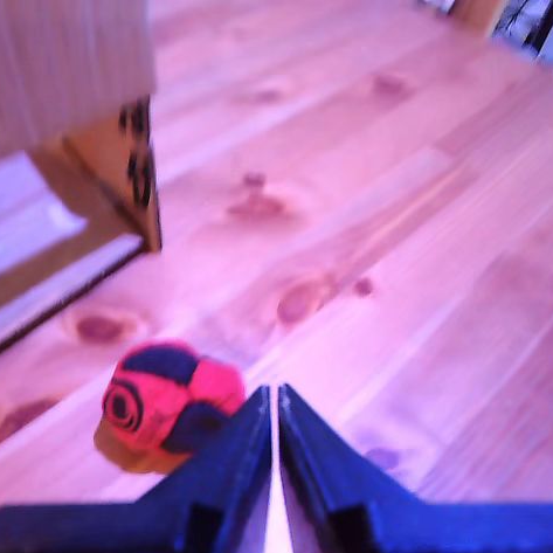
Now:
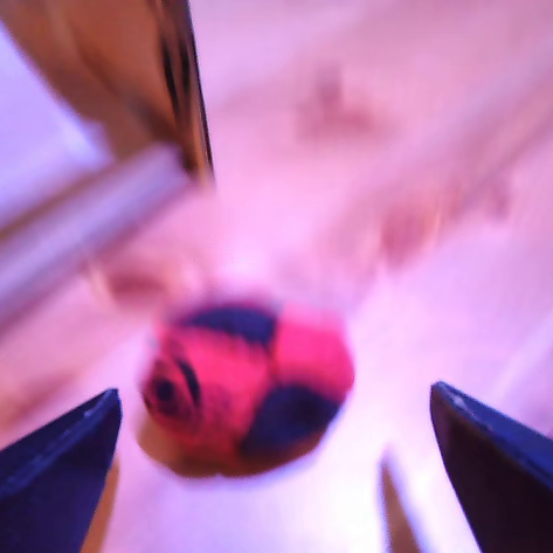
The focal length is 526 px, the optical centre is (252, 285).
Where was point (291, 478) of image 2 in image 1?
hidden
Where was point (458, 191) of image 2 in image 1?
[338, 273]
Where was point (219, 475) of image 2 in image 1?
[146, 464]
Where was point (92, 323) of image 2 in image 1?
[64, 353]
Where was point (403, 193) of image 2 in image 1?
[299, 272]
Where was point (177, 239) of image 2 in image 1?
[131, 294]
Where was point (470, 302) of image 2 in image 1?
[333, 354]
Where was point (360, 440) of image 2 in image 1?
hidden
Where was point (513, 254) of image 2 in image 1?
[367, 322]
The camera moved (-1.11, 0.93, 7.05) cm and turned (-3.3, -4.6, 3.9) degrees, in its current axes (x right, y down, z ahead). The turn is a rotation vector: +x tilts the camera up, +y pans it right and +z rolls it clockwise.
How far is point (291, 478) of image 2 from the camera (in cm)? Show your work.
Same point in image 1: hidden, so can't triangulate
Depth by eye: about 13.8 cm
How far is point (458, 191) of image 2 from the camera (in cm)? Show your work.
Same point in image 1: (338, 273)
Lens distortion: small
With the camera's turn undone = (338, 273) rotated by (3.3, 4.6, -3.9) degrees = (380, 235)
Shift in x = 380 - 458 = -78 px
Pixels from centre = 380 - 252 = 128 px
Depth = (focal length * move right - pixels from centre * move ahead) / shift = (526 * (-1.11) - 128 * 7.05) / (-78) = (-583.86 - 902.4) / (-78) = -1486.26 / (-78) = 19.1 cm
